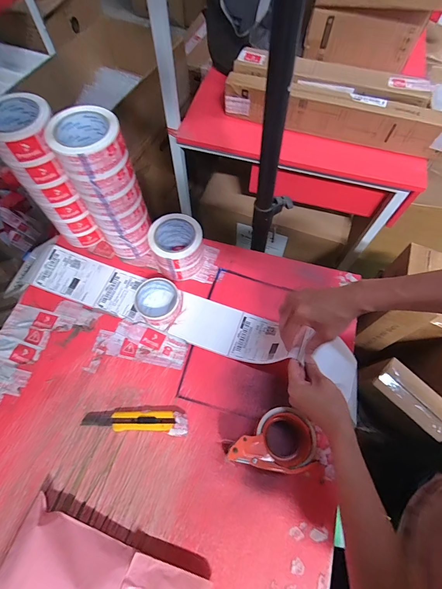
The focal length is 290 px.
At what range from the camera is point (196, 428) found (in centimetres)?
53.0

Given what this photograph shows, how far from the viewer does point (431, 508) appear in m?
0.41

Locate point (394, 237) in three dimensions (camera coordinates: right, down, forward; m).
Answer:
(0.745, -0.246, 1.266)

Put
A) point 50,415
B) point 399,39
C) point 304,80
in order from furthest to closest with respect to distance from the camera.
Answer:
point 399,39, point 304,80, point 50,415

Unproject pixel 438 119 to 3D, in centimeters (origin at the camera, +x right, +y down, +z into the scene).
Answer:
(54.3, -43.6, 73.4)

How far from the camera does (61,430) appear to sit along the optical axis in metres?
0.53

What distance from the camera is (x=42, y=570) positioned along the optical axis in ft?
1.34

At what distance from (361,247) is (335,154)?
401mm

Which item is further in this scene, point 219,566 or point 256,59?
point 256,59

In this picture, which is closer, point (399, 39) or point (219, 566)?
point (219, 566)

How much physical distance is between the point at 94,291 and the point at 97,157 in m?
0.30

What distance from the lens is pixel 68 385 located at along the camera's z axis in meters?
0.56

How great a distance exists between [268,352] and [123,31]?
5.021ft

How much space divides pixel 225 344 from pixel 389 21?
101.0 cm

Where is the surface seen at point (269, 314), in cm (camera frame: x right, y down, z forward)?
(10.1, 4.1, 61.6)

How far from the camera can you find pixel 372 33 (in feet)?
2.80

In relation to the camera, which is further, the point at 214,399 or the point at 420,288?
the point at 214,399

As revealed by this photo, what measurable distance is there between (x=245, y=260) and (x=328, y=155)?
416 millimetres

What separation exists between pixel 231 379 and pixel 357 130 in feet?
2.44

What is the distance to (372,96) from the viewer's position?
0.76 meters

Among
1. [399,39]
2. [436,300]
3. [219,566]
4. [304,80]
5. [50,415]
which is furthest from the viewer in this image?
[399,39]

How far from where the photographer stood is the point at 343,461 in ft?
1.23

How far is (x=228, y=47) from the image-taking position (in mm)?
869
